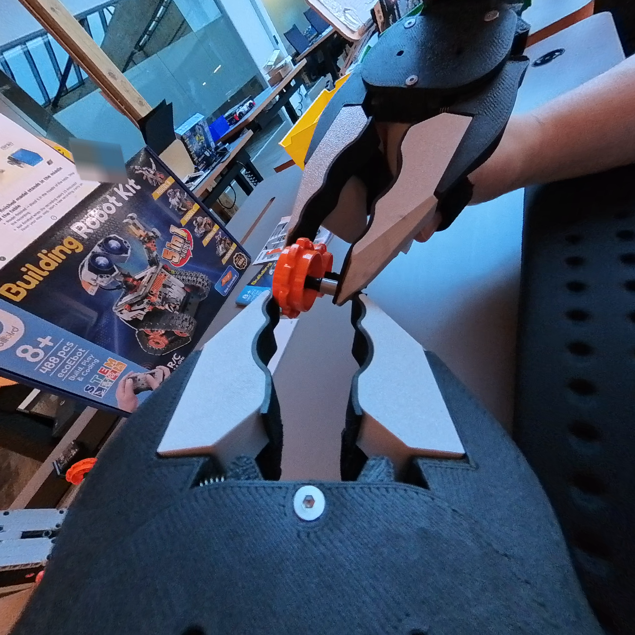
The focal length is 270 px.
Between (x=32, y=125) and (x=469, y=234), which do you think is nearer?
(x=469, y=234)

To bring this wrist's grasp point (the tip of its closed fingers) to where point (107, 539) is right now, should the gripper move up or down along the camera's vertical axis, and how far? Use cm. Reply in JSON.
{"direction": "down", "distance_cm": 5.5}

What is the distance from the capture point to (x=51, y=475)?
0.43 m

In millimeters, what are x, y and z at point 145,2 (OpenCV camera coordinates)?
(-2398, -4374, 3703)

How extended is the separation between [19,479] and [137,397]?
3.25 meters

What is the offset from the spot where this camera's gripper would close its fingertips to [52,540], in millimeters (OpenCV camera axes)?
(-291, 260, 140)

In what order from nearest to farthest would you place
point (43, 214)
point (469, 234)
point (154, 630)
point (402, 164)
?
point (154, 630)
point (402, 164)
point (469, 234)
point (43, 214)

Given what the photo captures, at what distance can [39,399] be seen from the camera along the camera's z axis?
1.54 m

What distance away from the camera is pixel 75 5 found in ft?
10.11

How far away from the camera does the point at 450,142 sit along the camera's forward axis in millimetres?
119

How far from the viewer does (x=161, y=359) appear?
1.281 feet

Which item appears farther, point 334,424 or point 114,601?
point 334,424

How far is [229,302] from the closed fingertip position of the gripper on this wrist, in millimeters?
339

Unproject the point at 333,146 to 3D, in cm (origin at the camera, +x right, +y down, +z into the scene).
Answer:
(0.9, -9.2, 14.4)

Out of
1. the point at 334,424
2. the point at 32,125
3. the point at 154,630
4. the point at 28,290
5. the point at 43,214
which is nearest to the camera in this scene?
the point at 154,630

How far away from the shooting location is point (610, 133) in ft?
0.58

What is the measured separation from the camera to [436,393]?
7.7 centimetres

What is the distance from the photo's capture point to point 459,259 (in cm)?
25.1

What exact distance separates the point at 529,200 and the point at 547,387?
172 mm

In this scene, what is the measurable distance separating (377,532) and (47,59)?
5.22 metres

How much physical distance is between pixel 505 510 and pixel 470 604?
20 mm

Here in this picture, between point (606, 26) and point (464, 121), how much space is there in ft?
1.54

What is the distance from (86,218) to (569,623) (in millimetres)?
455

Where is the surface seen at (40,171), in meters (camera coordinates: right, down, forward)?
(-0.413, -0.217, 0.397)

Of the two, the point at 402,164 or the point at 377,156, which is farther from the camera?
the point at 377,156

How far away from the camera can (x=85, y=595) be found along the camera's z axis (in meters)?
0.04

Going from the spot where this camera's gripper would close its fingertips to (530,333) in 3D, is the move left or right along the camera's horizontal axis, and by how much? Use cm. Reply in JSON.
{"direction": "right", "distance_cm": 13.1}
